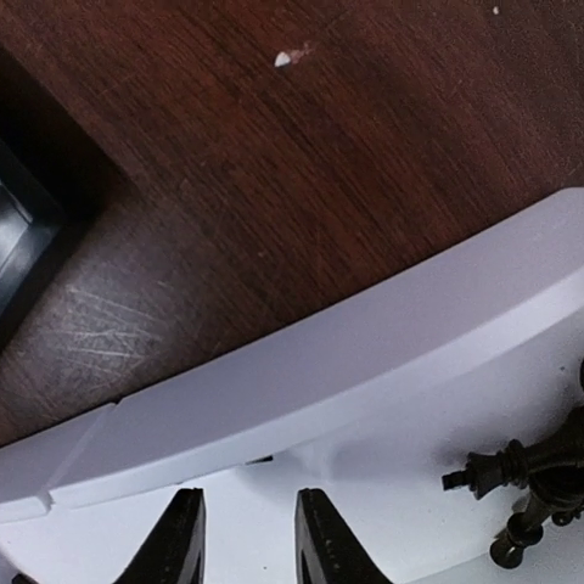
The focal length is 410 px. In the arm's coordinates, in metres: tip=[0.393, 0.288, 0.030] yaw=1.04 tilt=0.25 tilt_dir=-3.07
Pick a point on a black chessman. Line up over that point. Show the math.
Black chessman: at (568, 471)
Where the gripper would land: (256, 480)
Error right in the image: about 0.085 m
Error up in the image: about 0.008 m
Image right, in the arm's axes = (cos(yaw), sin(yaw)) = (cos(1.04), sin(1.04)) = (0.506, 0.862)
Image up, in the arm's axes = (-sin(yaw), cos(yaw)) = (-0.862, 0.506)
Move = error right * image right + error up * image up = 0.085 * (0.506, 0.862) + 0.008 * (-0.862, 0.506) = (0.036, 0.077) m
New position = tip + move = (0.393, 0.288) + (0.036, 0.077) = (0.429, 0.365) m
Distance to move = sqrt(0.036^2 + 0.077^2) = 0.085 m
Lined up before moving (within 0.02 m)? 0.085 >= 0.02, so no
